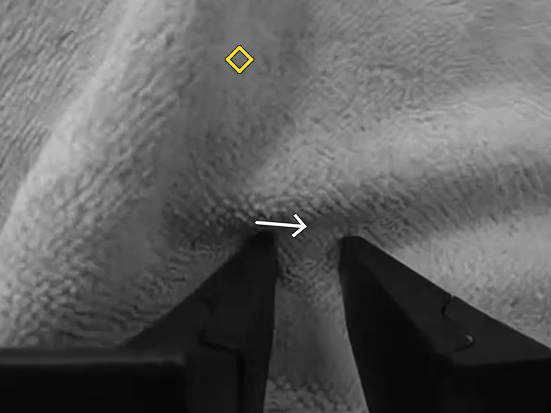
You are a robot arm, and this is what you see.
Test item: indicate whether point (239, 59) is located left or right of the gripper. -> left
